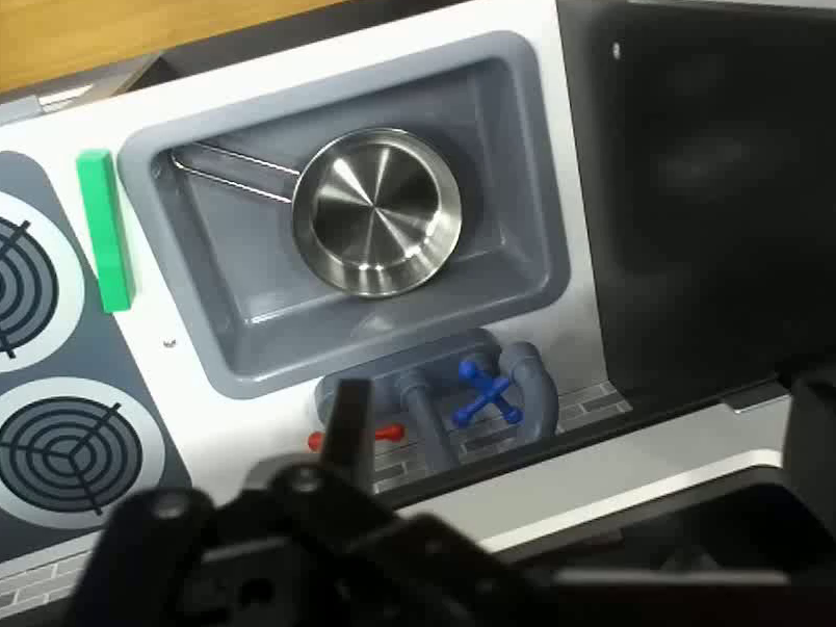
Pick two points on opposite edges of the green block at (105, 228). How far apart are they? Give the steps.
Actual size ≈ 9.5 cm
Opposite edges: (92, 150), (119, 311)
Apparent size = sqrt((119 - 92)^2 + (311 - 150)^2) = 163 px
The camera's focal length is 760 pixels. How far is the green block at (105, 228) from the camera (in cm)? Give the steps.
Depth = focal length * actual size / apparent size = 760 * 9.5 / 163 = 44.3 cm
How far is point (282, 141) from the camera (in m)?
0.504
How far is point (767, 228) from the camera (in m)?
0.333
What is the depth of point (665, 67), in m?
0.367
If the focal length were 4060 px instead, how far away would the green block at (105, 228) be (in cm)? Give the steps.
Depth = focal length * actual size / apparent size = 4060 * 9.5 / 163 = 236.6 cm
